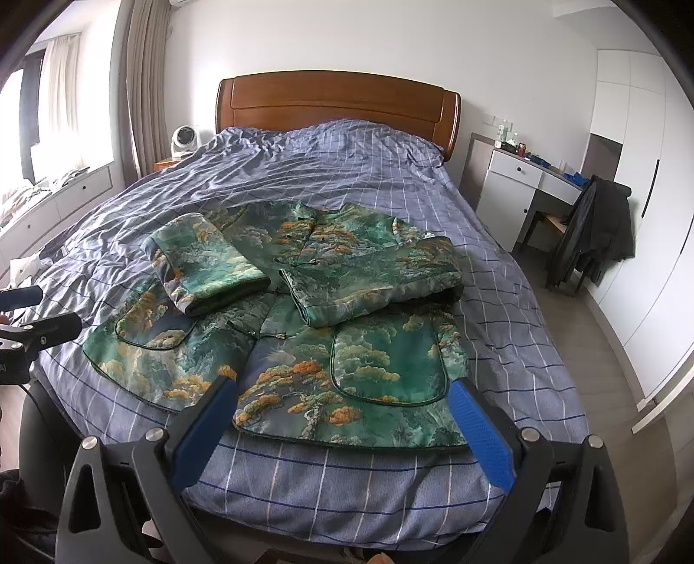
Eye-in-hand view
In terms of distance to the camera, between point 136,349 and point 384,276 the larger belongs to point 384,276.
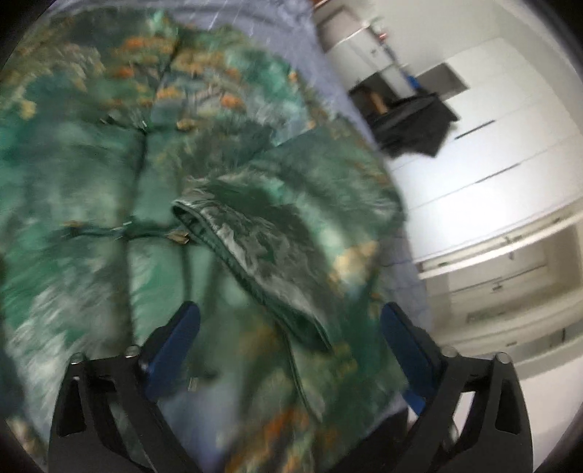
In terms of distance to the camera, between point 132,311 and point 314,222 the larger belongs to point 314,222.
